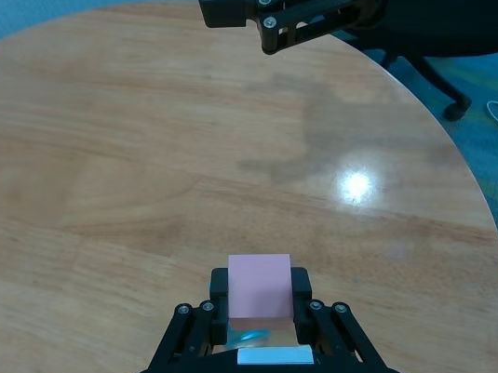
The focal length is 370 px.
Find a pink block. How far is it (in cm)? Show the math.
Location: (261, 290)
Endpoints: (259, 255), (260, 318)
Span in the image = sqrt((260 - 259)**2 + (318 - 255)**2) = 63 px
Physical span ~ 2.9 cm
Distance from the camera = focal length * physical span / span in the image = 370 * 2.9 / 63 = 17.0 cm
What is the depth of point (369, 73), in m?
0.356
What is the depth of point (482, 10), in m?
0.842
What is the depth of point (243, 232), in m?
0.282
